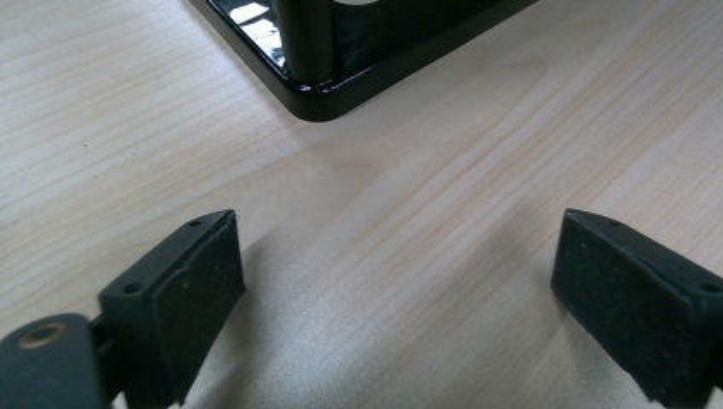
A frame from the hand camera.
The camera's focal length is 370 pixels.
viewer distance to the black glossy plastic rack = 11.1 centimetres.
